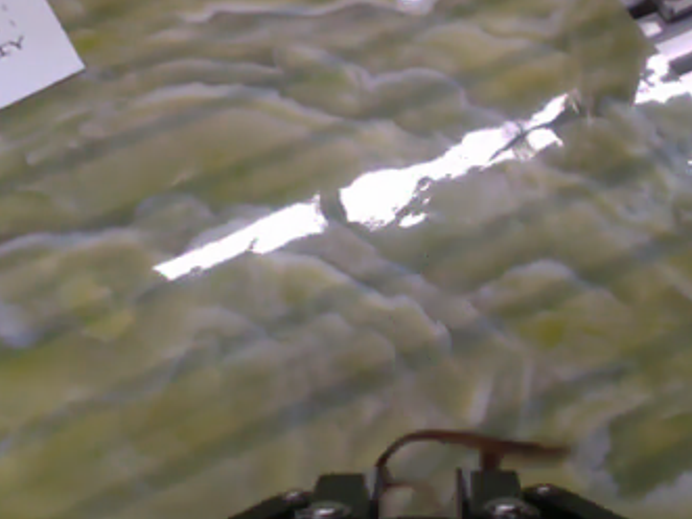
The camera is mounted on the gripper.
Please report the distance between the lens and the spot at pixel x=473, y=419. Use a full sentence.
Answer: The z-distance from the camera to the spot at pixel x=473, y=419 is 36.9 centimetres.
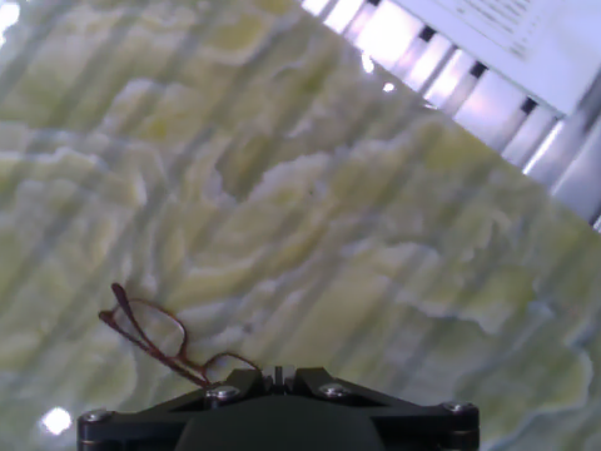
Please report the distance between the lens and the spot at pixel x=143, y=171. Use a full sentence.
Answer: The z-distance from the camera to the spot at pixel x=143, y=171 is 36.2 centimetres.
